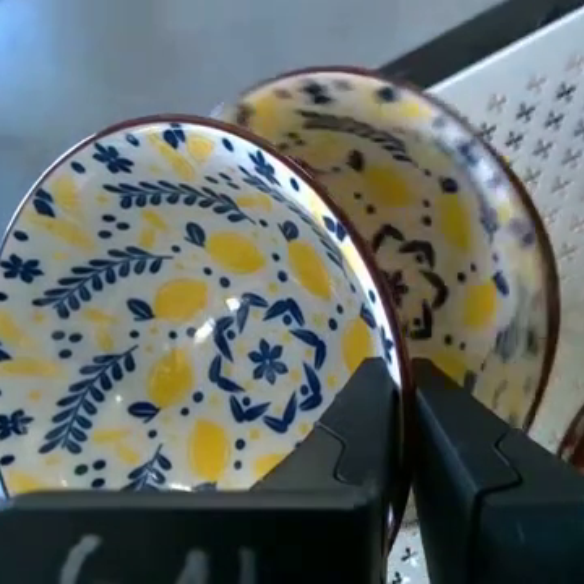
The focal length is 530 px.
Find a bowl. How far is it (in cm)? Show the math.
Pixel: (351, 115)
Endpoints: (304, 70), (549, 370)
Size in the image = sqrt((549 - 304)^2 + (370 - 70)^2) = 387 px
Actual size ≈ 10.5 cm
Distance from the camera = focal length * actual size / size in the image = 530 * 10.5 / 387 = 14.4 cm
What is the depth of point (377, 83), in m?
0.143
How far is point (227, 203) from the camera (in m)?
0.137
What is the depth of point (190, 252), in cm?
15.1
